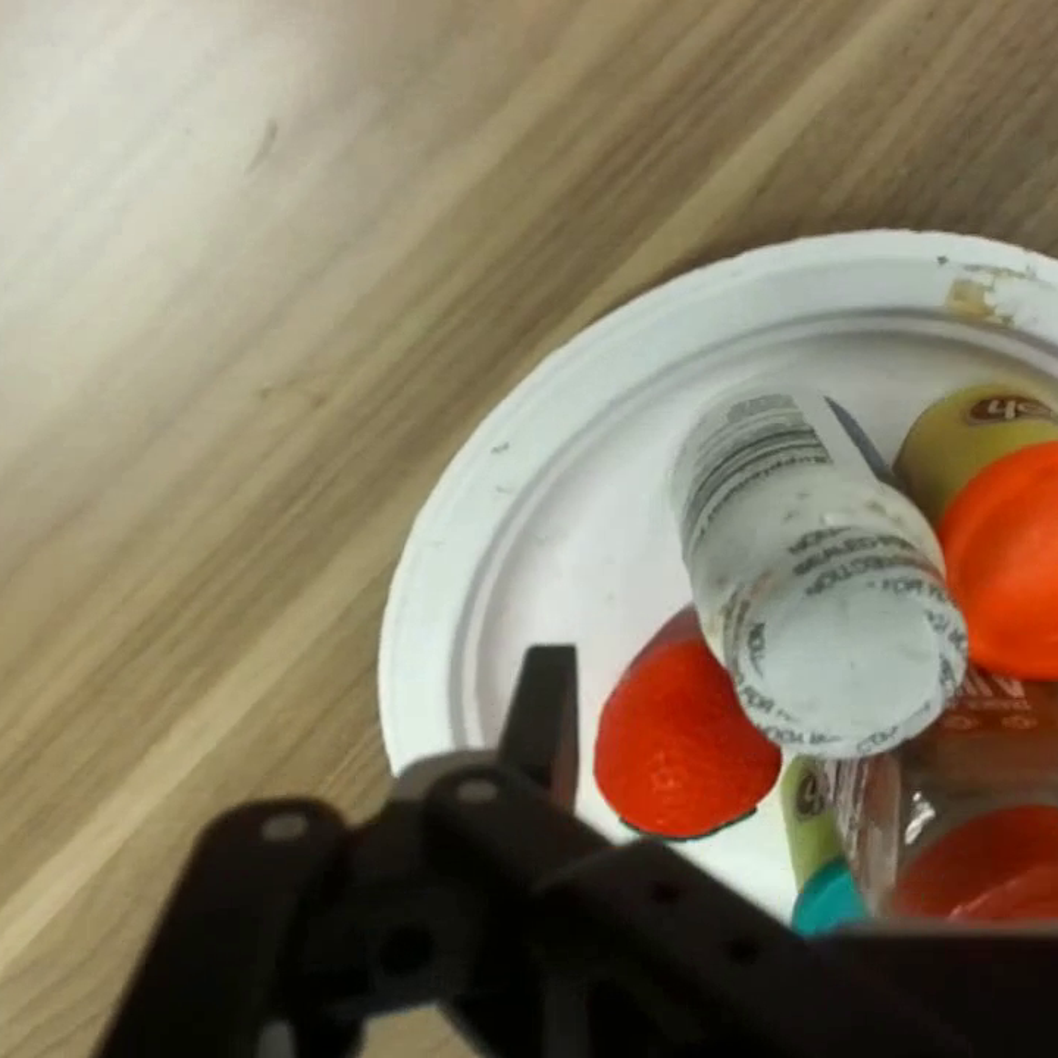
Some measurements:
Prompt: If the white plate located at [888, 313] marks the destination, how far should the white bottle located at [835, 637] travel left/right, up/down and forward/back as the camera sees it? Give it in mm. Count right and down and forward as positive. Format: JSON
Response: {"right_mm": 18, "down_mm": -61, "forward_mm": 45}

Prompt: Suppose the fingers open to 98 millimetres. Is the white bottle narrow enough to slip between them? Format: JSON
Response: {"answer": true}

